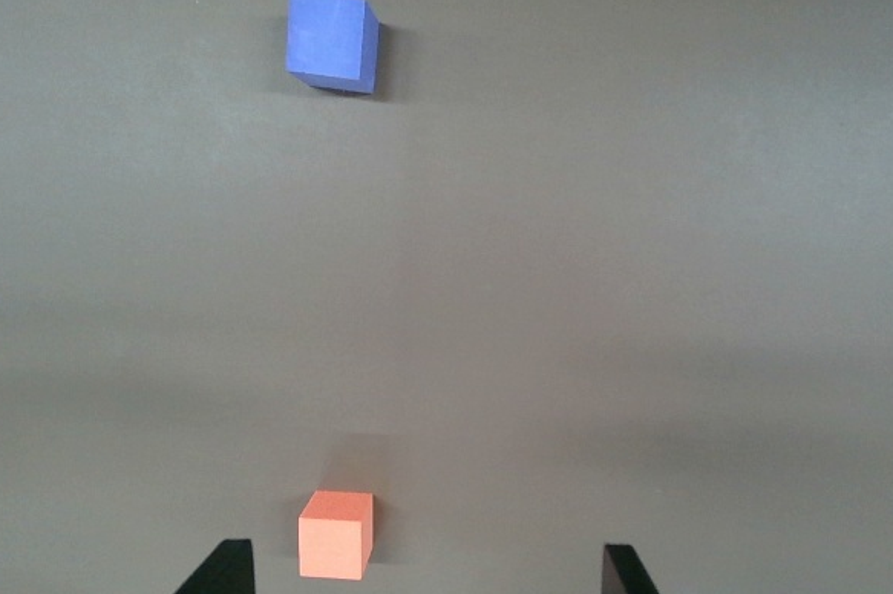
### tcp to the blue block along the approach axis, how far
approximately 33.4 cm

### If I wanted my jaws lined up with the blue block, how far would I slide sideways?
left 9.5 cm

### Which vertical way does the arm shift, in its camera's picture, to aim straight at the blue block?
up

